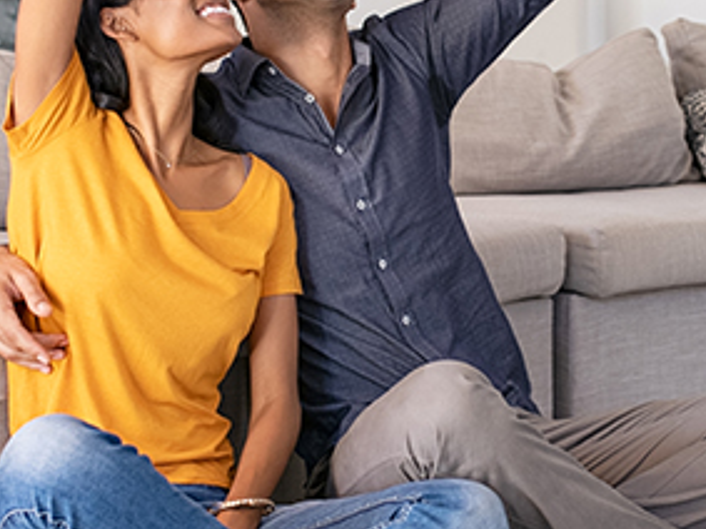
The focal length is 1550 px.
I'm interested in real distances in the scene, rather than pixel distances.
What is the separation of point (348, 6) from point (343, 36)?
0.20 feet

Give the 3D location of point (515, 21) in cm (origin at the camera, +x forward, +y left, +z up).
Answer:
(218, -23, 35)

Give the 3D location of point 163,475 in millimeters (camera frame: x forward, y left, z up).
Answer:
(1765, 209, -233)

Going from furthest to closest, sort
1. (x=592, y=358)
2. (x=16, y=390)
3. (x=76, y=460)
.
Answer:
1. (x=592, y=358)
2. (x=16, y=390)
3. (x=76, y=460)

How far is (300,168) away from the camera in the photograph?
6.72 ft

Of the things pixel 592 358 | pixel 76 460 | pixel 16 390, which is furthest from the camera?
pixel 592 358

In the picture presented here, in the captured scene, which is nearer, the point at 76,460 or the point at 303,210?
the point at 76,460

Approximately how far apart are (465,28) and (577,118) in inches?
64.7

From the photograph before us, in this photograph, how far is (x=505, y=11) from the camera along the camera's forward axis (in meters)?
2.15

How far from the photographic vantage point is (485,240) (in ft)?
8.96

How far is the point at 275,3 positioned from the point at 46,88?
0.35m

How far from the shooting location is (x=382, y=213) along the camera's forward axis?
204 centimetres

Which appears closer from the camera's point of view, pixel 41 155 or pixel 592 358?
pixel 41 155

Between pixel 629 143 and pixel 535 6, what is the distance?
168 cm

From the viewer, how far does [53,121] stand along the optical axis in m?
1.86

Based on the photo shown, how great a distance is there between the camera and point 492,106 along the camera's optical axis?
3.61m

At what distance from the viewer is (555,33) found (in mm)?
5189

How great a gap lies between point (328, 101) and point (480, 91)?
1.56m

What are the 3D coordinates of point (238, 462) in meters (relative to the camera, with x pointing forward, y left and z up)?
(2.07, 0.15, -0.26)

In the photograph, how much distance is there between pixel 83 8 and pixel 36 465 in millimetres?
607

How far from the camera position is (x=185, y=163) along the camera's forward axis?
1.97 m

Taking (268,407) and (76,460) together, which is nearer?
(76,460)

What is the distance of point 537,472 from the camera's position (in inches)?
69.0
